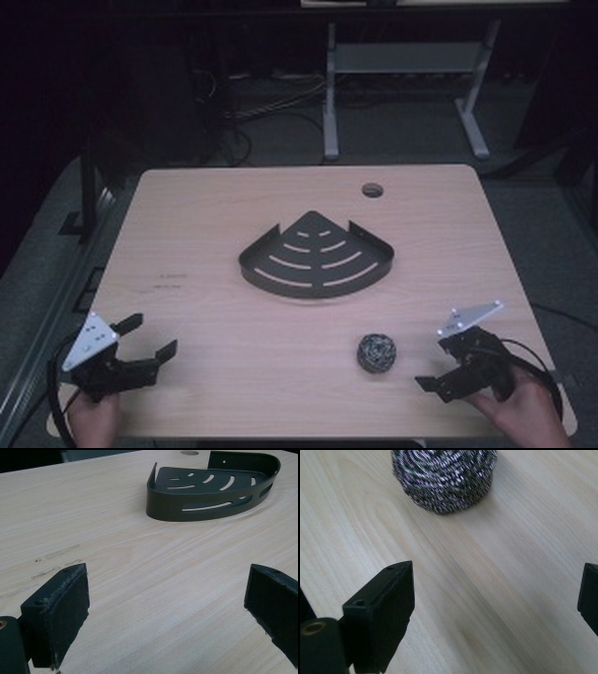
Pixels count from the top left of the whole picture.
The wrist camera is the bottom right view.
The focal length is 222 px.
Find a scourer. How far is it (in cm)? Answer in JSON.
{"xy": [443, 469], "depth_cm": 11.2}
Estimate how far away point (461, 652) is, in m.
0.127
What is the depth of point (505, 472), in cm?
15.0
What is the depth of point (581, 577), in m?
0.130
